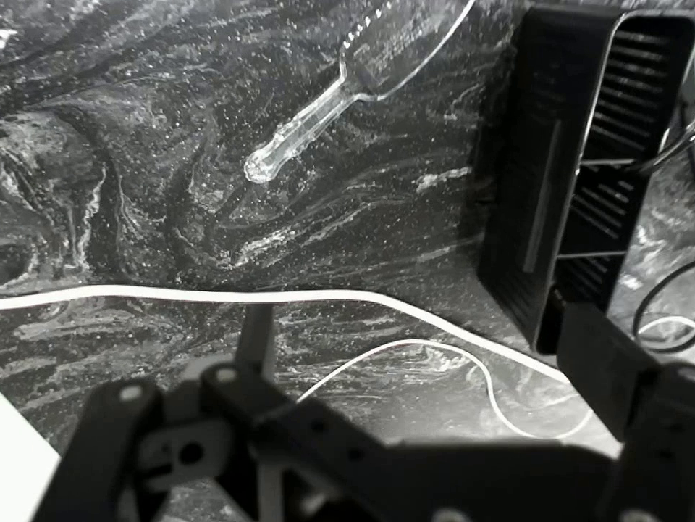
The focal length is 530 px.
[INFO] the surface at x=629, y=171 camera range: 16.4 inches.
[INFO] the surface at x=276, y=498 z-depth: 3.9 inches.
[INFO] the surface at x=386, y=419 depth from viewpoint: 24.3 inches.
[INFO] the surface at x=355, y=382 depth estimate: 22.9 inches.
